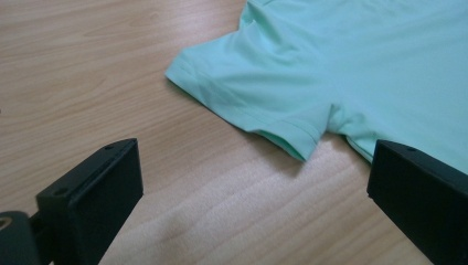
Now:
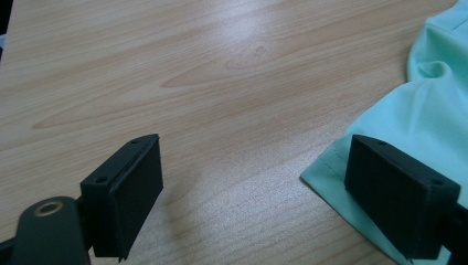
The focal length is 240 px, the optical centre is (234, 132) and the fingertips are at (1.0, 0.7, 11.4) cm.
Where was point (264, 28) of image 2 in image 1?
[158, 4]
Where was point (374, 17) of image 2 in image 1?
out of view
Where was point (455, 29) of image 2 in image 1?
[266, 4]
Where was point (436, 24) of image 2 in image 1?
[253, 0]
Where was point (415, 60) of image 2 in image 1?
[242, 18]
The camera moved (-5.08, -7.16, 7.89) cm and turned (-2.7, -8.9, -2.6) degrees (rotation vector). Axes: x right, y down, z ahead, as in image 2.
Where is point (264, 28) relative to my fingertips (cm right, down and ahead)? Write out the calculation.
In image 1: (158, 4)
Lens distortion: small
Without the rotation = (158, 4) rotated by (2.7, 8.9, 2.6) degrees = (202, -9)
Disparity in x = 202 - 264 = -62 px
Pixels from centre = 202 - 234 = -32 px
Depth = (focal length * move right - pixels from centre * move ahead) / disparity = (240 * (-5.08) - (-32) * 7.89) / (-62) = (-1219.2 - (-252.48)) / (-62) = -966.72 / (-62) = 15.6 cm
Right of the camera = (x - centre x) * depth / focal length = (264 - 234) * 15.6 / 240 = 1.9 cm
Down from the camera = (y - centre y) * depth / focal length = (28 - 132) * 15.6 / 240 = -6.8 cm
From the fingertips = (right, down, depth) - fingertips = (1.9, -6.8, 15.6) - (1.0, 0.7, 11.4) = (0.9, -7.5, 4.2) cm
If I closed now, would that point be between the fingertips? no
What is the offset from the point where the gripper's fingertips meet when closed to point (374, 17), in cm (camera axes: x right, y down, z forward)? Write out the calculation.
In image 1: out of view, so can't triangulate
Depth by eye ≈ 15.3 cm
Right of the camera ≈ 9.1 cm
Down from the camera ≈ -7.4 cm
From the fingertips = (right, down, depth) - fingertips = (9.1, -7.4, 15.3) - (1.0, 0.7, 11.4) = (8.1, -8.1, 3.9) cm
If I closed now, would that point be between the fingertips? no
